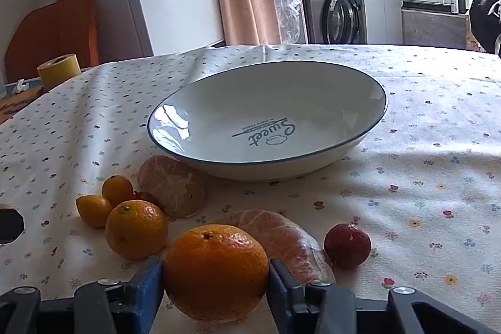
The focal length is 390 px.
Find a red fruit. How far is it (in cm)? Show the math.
Position in the image: (348, 247)
Edges: (332, 261), (362, 230)
Size in pixels = sqrt((362 - 332)**2 + (261 - 230)**2) = 43 px
Actual size ~ 2.4 cm
Distance = focal length * actual size / size in pixels = 390 * 2.4 / 43 = 21.8 cm
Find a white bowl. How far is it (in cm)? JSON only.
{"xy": [273, 121], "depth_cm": 36.9}
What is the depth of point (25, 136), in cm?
49.2
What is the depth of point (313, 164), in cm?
25.9
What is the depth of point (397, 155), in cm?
28.6
